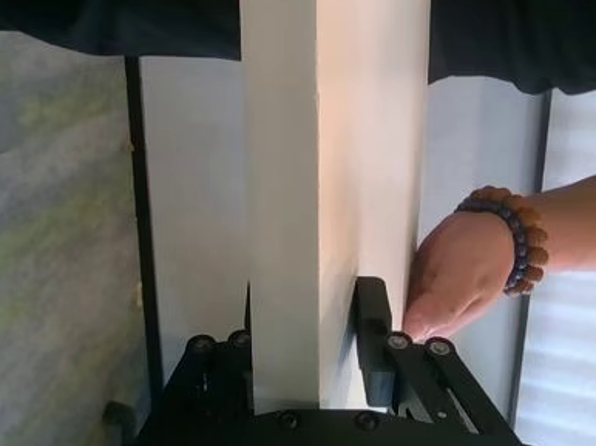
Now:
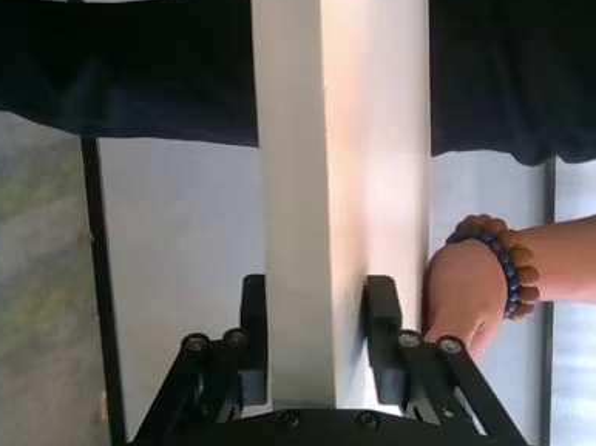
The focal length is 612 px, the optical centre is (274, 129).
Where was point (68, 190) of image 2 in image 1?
[113, 105]
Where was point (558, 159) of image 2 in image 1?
[556, 90]
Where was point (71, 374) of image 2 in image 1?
[114, 265]
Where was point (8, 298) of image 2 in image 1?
[65, 196]
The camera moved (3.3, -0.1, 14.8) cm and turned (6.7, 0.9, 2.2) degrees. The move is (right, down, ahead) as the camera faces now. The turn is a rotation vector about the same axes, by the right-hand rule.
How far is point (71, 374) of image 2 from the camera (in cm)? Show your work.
Same point in image 1: (114, 265)
Lens distortion: small
With the camera's turn undone = (114, 265) rotated by (-6.7, -0.9, -2.2) degrees = (105, 350)
Parallax in x = 105 - 71 = 34 px
Pixels from centre = 105 - 274 = -169 px
Depth = (focal length * move right - pixels from centre * move ahead) / parallax = (612 * 3.3 - (-169) * 14.8) / 34 = (2019.6 - (-2501.2)) / 34 = 4520.8 / 34 = 133.0 cm
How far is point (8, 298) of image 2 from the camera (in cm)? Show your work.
Same point in image 1: (65, 196)
Lens distortion: small
With the camera's turn undone = (65, 196) rotated by (-6.7, -0.9, -2.2) degrees = (54, 279)
Parallax in x = 54 - 8 = 46 px
Pixels from centre = 54 - 274 = -220 px
Depth = (focal length * move right - pixels from centre * move ahead) / parallax = (612 * 3.3 - (-220) * 14.8) / 46 = (2019.6 - (-3256)) / 46 = 5275.6 / 46 = 114.7 cm
